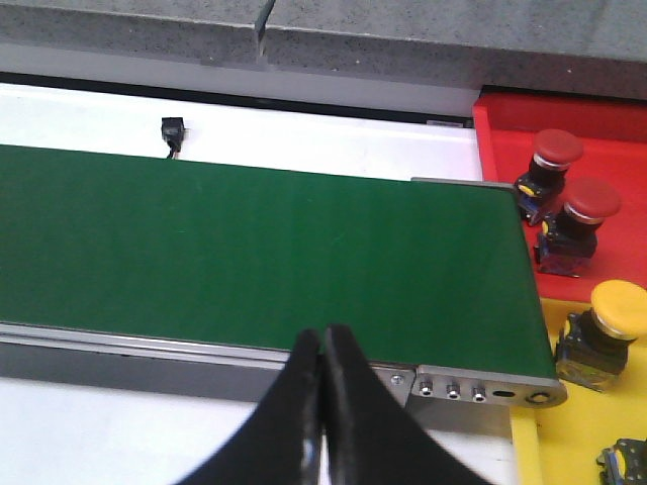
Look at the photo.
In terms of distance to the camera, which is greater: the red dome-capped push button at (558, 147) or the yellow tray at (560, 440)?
The red dome-capped push button.

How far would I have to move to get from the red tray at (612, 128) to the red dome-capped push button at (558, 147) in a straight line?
Approximately 16.7 centimeters.

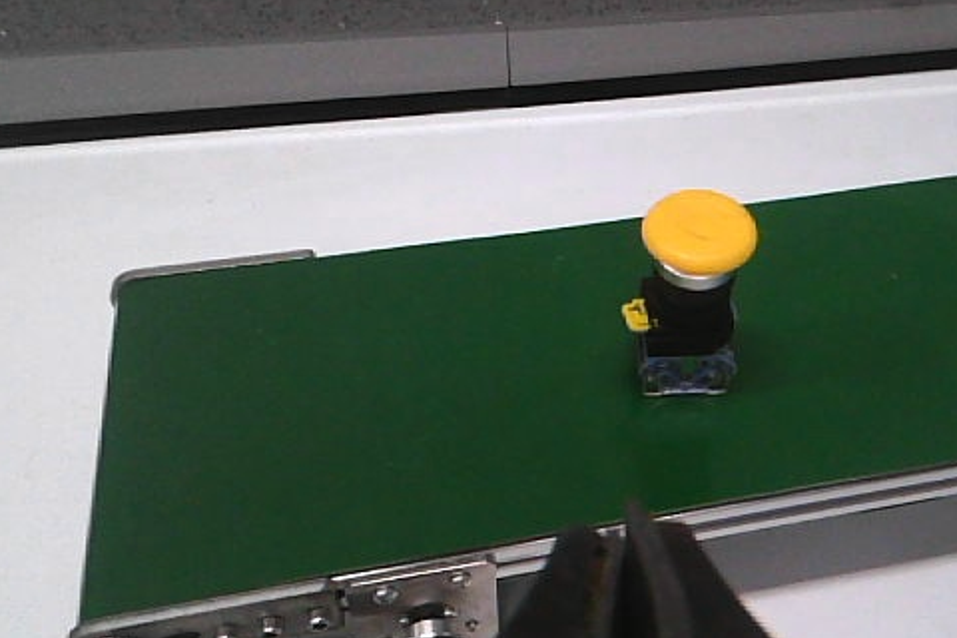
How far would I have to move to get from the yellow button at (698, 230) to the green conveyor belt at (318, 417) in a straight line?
Approximately 15.3 centimeters.

